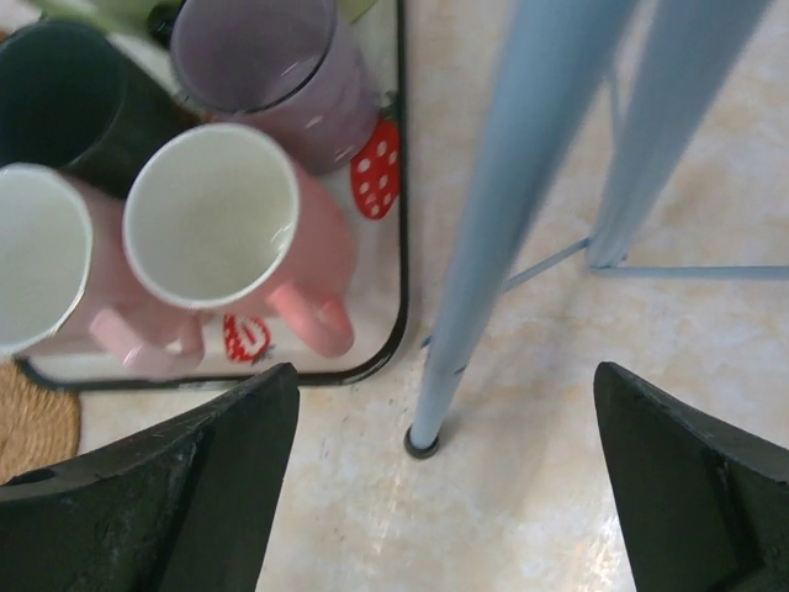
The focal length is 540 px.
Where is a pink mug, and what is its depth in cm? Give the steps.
Pixel: (40, 292)
Edge pixels: (61, 352), (86, 185)
Apparent size = √((86 − 61)² + (352 − 185)²) = 169 px
Actual size ≈ 7.5 cm
Depth = focal length × actual size ÷ apparent size = 540 × 7.5 ÷ 169 = 24.0 cm
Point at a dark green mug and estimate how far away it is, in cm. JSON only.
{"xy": [65, 110], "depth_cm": 29.4}
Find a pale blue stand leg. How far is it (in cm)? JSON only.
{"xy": [566, 31], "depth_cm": 5.7}
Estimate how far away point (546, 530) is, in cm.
28.8
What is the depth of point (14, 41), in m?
0.28
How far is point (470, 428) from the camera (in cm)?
30.2
